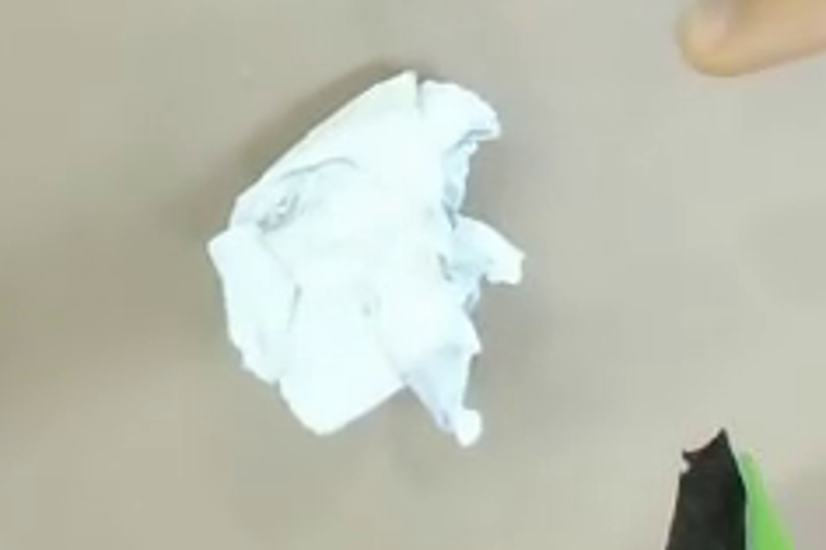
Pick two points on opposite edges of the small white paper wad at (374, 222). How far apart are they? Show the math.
True span ≈ 6.7 cm
Edges: (319, 433), (414, 70)
Span in pixels = √((414 − 319)² + (433 − 70)²) = 375 px
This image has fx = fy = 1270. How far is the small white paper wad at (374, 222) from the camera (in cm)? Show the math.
Distance = focal length × true span / span in pixels = 1270 × 6.7 / 375 = 22.7 cm
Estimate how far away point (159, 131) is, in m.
0.242
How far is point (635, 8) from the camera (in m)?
0.245
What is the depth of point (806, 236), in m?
0.259
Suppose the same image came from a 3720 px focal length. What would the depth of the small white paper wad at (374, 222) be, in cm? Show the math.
Distance = focal length × true span / span in pixels = 3720 × 6.7 / 375 = 66.5 cm
